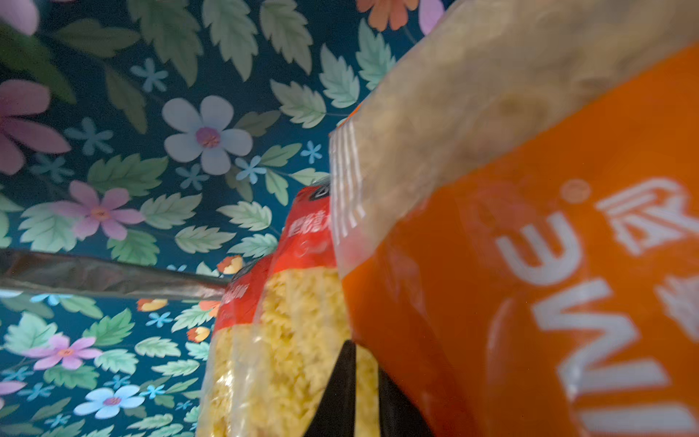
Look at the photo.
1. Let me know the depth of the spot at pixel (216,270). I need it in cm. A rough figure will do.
38 cm or so.
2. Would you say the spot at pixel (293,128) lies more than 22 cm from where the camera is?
yes
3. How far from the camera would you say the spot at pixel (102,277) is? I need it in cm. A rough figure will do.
Roughly 25 cm from the viewpoint.
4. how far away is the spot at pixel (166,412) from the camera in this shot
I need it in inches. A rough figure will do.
I'd estimate 20 in.
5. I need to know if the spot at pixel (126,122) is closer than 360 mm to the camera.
yes
